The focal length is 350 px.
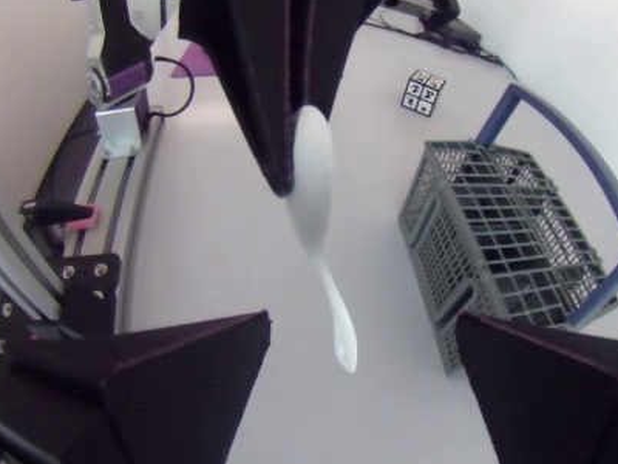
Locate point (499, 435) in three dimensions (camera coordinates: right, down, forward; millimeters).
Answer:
(44, 51, 66)

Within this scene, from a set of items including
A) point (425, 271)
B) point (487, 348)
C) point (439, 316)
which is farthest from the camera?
point (425, 271)

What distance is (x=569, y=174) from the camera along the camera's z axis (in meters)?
0.551

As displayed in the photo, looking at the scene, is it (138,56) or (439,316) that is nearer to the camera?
(439,316)

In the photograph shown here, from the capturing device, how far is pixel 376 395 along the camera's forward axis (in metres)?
0.292

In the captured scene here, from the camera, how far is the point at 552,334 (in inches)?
2.32

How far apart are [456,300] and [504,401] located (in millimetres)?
240

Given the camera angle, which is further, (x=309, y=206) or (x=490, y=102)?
(x=490, y=102)

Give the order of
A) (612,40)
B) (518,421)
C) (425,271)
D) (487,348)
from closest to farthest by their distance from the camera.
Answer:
1. (518,421)
2. (487,348)
3. (425,271)
4. (612,40)

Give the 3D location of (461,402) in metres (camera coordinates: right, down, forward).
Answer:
(0.140, 0.166, 0.286)

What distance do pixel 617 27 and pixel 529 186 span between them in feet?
2.065

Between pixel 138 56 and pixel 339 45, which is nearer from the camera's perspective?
pixel 339 45

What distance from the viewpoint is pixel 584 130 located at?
0.630m

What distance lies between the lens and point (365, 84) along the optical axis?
65.3 centimetres

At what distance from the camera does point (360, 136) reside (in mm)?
532

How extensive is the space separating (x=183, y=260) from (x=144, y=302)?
0.064 m

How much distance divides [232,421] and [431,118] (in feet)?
2.054

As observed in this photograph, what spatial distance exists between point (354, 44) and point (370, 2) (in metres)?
0.804

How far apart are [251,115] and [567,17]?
978 millimetres

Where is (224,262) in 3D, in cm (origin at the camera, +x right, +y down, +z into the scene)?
(-9.1, 3.2, 37.0)

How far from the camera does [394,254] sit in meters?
0.394

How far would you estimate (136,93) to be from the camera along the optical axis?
39.8cm

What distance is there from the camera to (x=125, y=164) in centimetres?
39.7
